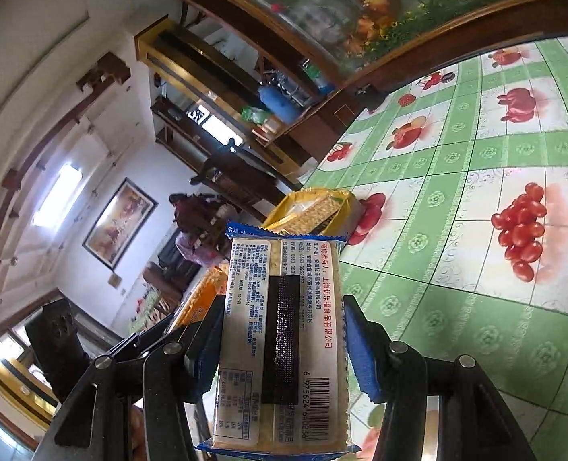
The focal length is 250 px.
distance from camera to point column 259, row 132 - 83.0 inches
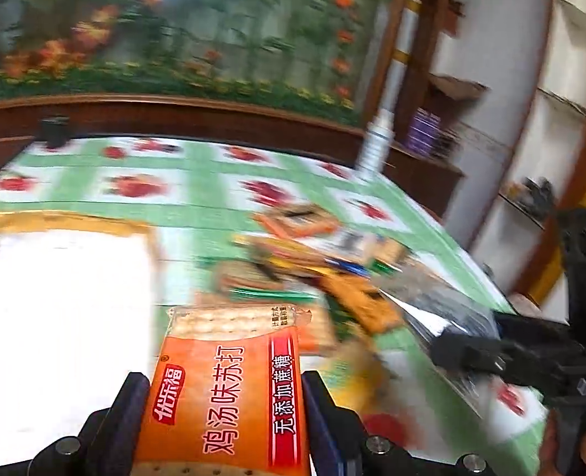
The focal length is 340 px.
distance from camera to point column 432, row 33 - 51.0 inches
